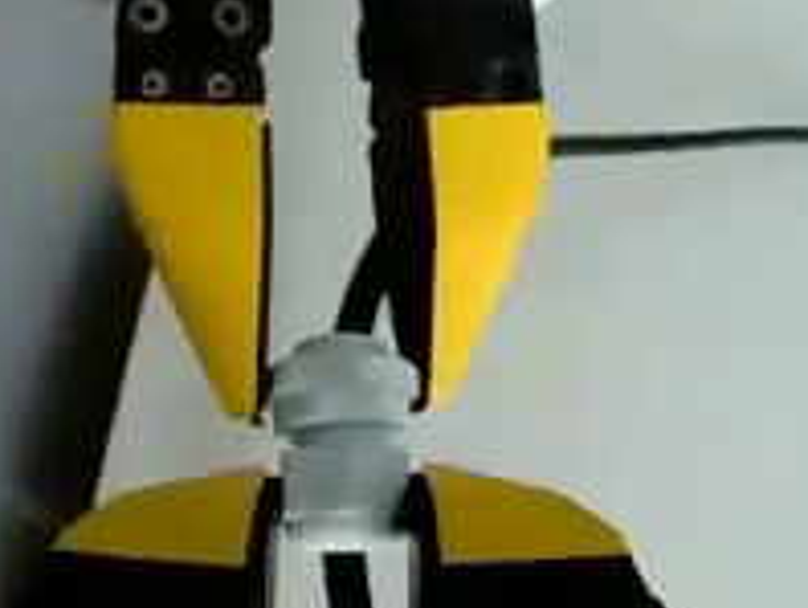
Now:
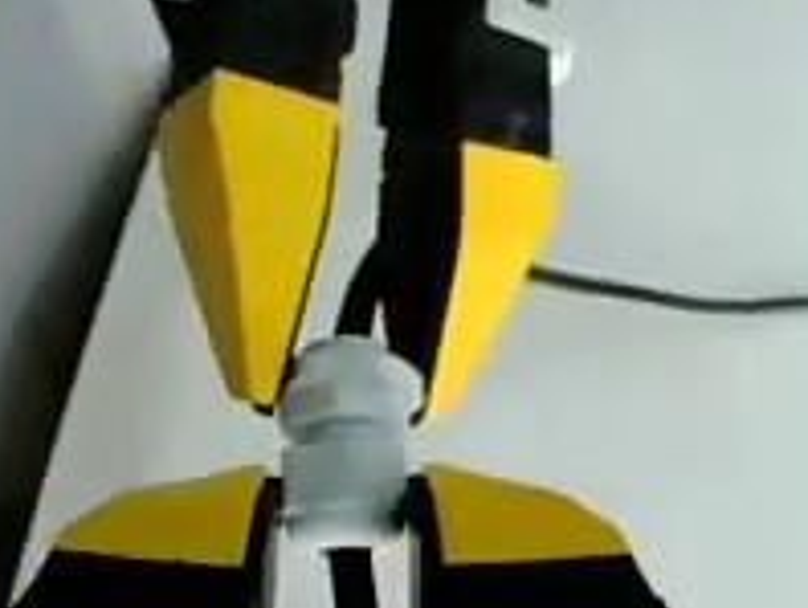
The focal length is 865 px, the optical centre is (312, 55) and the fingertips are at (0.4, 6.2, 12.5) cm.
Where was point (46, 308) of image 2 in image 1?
[112, 222]
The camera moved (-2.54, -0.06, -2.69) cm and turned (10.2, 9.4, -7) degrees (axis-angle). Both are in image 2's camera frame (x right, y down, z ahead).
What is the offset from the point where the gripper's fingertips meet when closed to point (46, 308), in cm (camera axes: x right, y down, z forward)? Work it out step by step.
Match in image 1: (112, 222)
Lens distortion: too large to triangulate
Depth ≈ 30.7 cm
Right of the camera ≈ -10.1 cm
Down from the camera ≈ 9.6 cm
From the fingertips = (right, down, depth) − fingertips = (-10.1, 9.6, 30.7) − (0.4, 6.2, 12.5) = (-10.5, 3.4, 18.2) cm
Is that point where the fingertips would close? no
